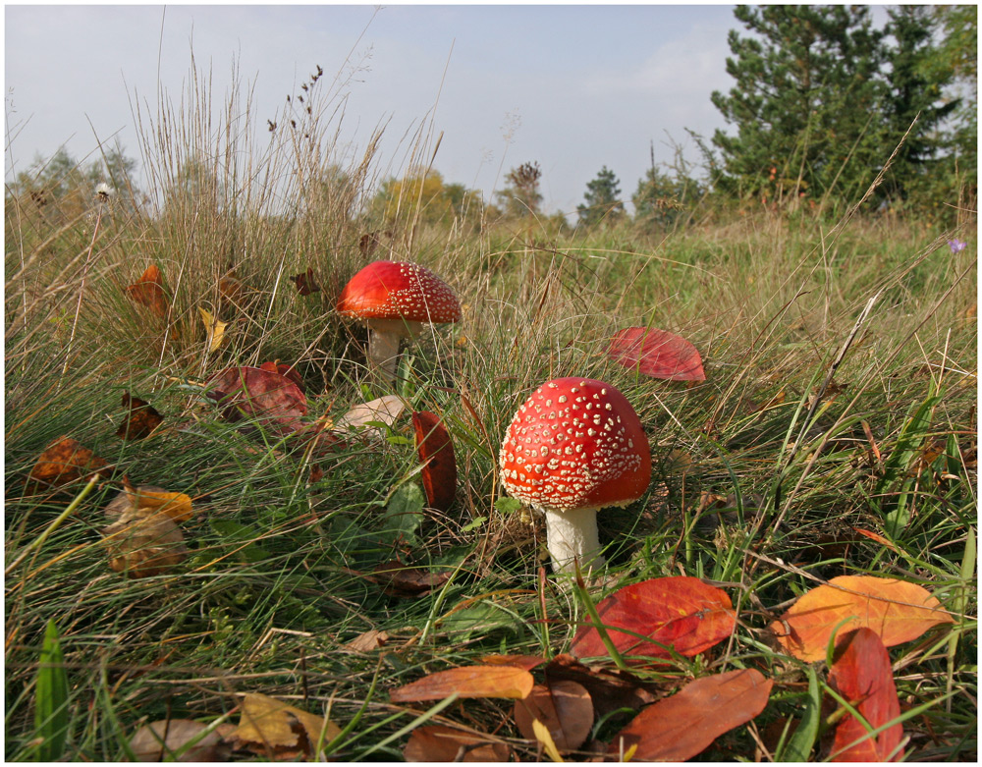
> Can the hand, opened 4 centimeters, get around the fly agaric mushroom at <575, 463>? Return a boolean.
false
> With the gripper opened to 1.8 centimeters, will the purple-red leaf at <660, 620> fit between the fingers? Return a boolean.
false
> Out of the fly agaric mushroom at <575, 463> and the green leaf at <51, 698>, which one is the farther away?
fly agaric mushroom
